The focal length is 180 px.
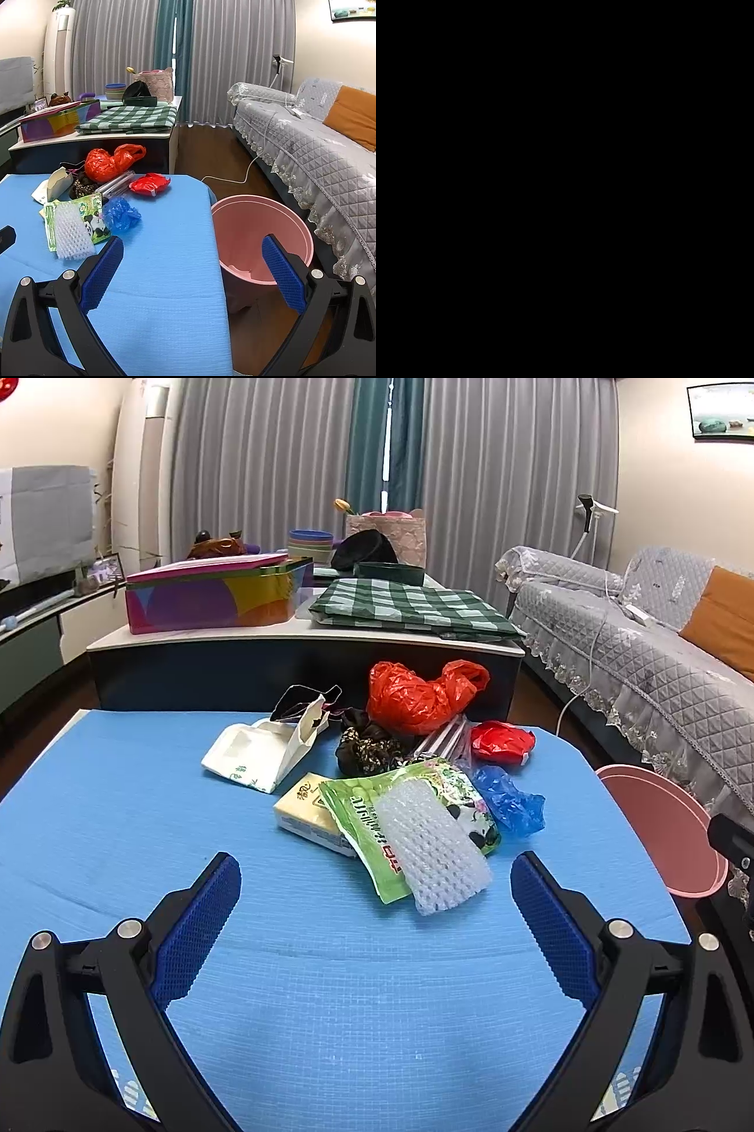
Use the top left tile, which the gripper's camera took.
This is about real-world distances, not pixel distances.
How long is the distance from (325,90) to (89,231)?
1823 mm

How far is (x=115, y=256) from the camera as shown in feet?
0.313

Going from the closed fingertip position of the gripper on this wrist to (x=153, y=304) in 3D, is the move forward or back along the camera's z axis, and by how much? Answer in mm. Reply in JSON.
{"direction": "forward", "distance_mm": 54}

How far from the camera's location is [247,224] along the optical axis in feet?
1.521

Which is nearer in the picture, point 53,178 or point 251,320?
point 53,178

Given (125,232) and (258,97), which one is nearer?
(125,232)

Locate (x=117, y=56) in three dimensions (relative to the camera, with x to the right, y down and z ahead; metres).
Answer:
(-0.882, -1.622, 1.620)

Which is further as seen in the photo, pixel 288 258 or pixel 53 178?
pixel 53 178

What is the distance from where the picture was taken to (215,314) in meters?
0.173

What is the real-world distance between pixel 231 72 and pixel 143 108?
5.890 feet

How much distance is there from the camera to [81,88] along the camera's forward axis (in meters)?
1.788

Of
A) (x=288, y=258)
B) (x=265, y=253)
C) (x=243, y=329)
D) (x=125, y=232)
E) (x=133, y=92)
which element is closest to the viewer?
(x=288, y=258)

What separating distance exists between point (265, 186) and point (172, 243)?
2.875ft

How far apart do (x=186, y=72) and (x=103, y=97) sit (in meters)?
1.378

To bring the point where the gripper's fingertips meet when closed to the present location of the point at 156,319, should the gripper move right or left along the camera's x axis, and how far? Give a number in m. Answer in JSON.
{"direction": "left", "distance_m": 0.042}

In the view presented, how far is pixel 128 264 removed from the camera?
230 mm

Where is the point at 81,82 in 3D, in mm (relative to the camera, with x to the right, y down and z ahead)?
(-1426, -1404, 1734)

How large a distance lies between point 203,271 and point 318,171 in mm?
557

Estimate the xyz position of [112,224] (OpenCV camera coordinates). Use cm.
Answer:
(-11.5, 5.4, 25.0)

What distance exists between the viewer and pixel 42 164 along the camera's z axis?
0.407 meters

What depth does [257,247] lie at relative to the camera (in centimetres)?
48.4

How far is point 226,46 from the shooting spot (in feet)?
5.260

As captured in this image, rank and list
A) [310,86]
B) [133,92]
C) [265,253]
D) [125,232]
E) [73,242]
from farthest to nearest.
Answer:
[310,86]
[133,92]
[125,232]
[73,242]
[265,253]

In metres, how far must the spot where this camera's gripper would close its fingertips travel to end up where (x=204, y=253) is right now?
0.139

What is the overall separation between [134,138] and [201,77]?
192.6 cm

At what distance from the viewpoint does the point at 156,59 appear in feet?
5.483

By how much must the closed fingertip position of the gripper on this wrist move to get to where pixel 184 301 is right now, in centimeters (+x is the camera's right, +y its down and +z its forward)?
(-0.9, 10.3, 6.0)
